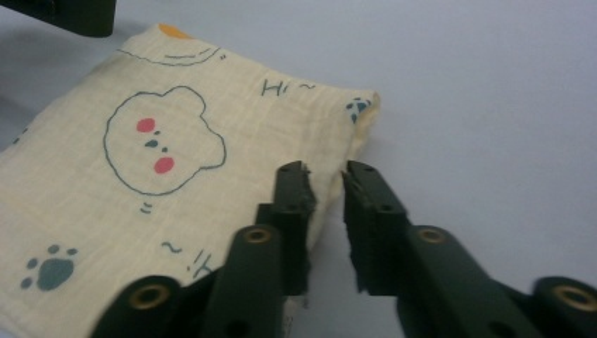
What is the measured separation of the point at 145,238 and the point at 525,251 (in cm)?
14.3

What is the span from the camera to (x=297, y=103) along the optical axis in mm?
134

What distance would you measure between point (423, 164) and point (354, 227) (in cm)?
7.9

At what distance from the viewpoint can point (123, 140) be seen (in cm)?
13.3

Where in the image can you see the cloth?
[162,141]

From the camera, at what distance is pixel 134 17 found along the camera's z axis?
0.739 feet

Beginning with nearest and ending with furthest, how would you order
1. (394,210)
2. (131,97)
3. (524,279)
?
(394,210)
(524,279)
(131,97)

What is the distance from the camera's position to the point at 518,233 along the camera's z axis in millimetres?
127

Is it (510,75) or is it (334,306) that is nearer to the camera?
(334,306)

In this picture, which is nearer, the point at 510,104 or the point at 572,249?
the point at 572,249

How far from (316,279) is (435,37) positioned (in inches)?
6.47

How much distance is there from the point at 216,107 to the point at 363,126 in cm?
6.6

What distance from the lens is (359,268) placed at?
0.080m

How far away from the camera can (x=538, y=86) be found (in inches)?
6.52

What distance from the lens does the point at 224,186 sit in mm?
106

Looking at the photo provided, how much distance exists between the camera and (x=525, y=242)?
0.125 meters

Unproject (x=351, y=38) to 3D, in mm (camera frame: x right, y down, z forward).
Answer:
(34, -84, 196)

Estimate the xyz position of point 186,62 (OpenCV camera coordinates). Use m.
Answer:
(-0.058, -0.055, 0.159)
